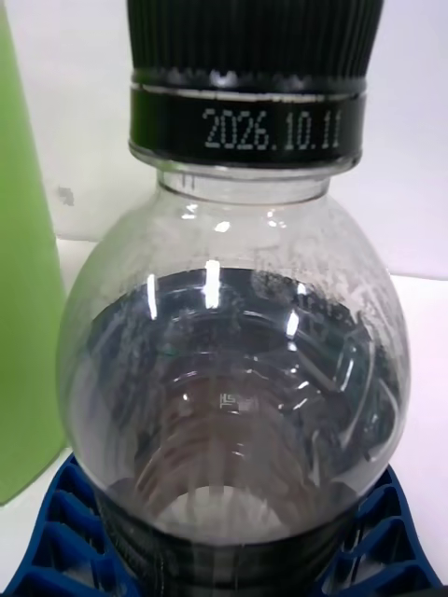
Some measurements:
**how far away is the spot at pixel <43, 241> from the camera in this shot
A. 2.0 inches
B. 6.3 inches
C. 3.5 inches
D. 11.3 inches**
B. 6.3 inches

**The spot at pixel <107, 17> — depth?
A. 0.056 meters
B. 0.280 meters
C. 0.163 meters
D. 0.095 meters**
B. 0.280 meters

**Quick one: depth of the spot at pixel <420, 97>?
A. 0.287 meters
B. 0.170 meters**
A. 0.287 meters

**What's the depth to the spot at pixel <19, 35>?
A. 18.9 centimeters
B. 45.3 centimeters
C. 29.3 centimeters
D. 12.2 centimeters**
C. 29.3 centimeters

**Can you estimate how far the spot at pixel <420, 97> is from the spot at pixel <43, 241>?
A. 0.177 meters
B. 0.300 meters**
B. 0.300 meters

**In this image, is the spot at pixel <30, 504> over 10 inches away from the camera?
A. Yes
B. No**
B. No

